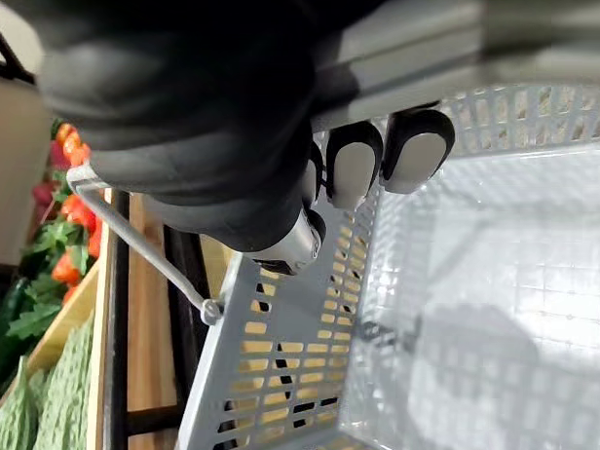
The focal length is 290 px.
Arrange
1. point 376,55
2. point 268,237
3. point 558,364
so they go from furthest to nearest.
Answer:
point 558,364 → point 268,237 → point 376,55

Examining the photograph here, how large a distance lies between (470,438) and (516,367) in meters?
0.069

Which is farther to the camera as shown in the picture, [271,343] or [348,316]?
[348,316]

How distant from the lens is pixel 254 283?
202mm

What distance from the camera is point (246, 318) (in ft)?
0.646

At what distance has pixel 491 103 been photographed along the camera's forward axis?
248mm

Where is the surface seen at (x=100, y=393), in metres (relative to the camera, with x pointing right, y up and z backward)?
(-0.194, -0.165, -0.277)

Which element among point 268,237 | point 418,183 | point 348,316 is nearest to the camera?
point 268,237

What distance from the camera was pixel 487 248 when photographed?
0.277 metres

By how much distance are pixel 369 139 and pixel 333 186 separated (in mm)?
22

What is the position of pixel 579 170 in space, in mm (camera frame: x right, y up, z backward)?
(230, 44, -248)

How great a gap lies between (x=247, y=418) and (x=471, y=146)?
0.304 m

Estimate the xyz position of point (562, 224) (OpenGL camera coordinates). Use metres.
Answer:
(0.217, 0.000, -0.248)

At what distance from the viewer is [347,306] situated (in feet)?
1.009

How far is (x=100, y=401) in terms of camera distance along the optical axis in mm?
271

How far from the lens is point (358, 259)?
32.1 cm

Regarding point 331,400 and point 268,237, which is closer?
point 268,237

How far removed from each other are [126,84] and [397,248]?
313 mm

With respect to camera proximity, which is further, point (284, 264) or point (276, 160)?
point (284, 264)

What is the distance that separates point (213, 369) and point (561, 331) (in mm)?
261

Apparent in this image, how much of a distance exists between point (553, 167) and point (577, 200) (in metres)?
0.034

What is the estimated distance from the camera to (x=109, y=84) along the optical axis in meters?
0.043

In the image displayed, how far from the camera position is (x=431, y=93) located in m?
0.068
